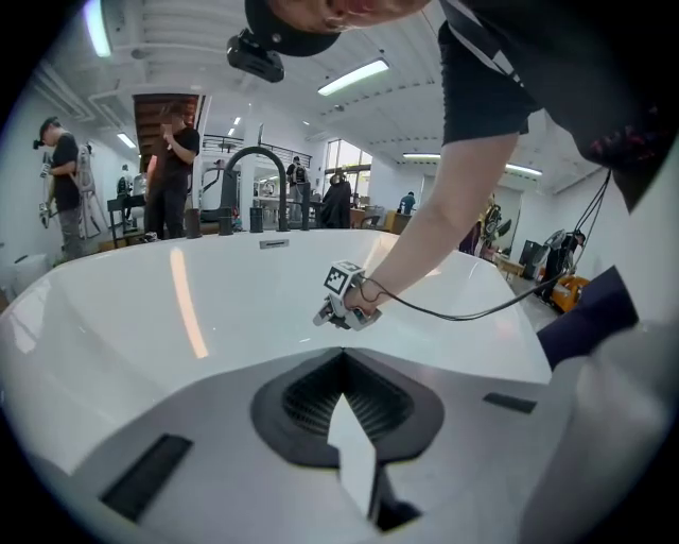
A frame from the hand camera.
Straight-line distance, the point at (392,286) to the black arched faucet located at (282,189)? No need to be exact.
47 cm.
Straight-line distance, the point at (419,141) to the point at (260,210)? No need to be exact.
443 cm.
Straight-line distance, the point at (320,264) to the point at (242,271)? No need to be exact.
31 cm.
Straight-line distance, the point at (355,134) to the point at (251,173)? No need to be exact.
281 cm.
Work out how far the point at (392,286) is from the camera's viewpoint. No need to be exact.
34 cm.
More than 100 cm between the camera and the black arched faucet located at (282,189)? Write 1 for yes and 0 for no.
0
